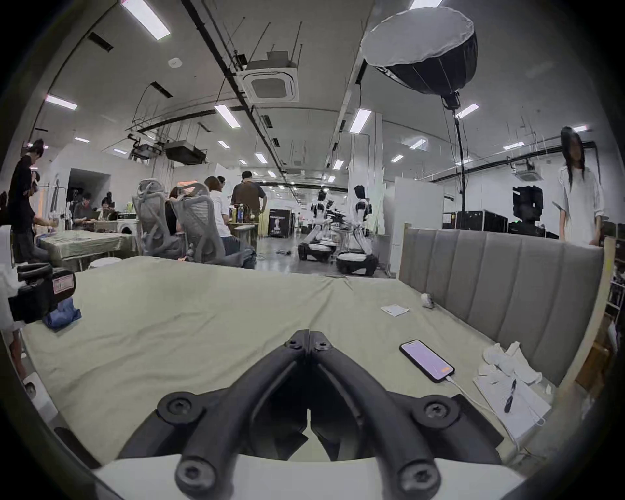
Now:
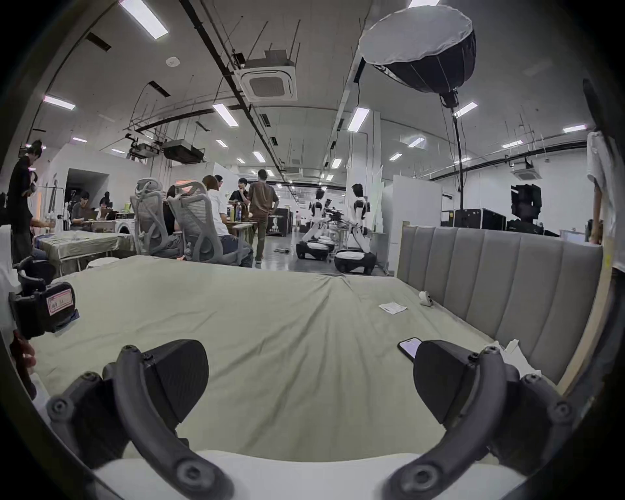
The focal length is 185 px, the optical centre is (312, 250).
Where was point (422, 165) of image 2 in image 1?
[424, 167]
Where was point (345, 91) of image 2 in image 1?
[347, 93]
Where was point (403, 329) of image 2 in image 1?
[405, 331]
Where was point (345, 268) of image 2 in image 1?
[346, 270]
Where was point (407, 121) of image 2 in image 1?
[408, 123]
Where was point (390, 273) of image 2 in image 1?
[391, 275]
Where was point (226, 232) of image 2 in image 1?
[228, 234]
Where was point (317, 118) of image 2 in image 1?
[319, 119]
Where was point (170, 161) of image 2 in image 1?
[172, 162]
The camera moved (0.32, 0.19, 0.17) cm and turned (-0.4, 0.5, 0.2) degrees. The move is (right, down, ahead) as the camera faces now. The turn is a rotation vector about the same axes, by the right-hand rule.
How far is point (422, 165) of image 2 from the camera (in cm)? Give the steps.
In image 1: (424, 167)
Lens distortion: too large to triangulate
Depth by eye ≈ 625.6 cm
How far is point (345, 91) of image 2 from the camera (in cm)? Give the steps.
In image 1: (347, 93)
Lens distortion: too large to triangulate
Depth by eye ≈ 339.8 cm
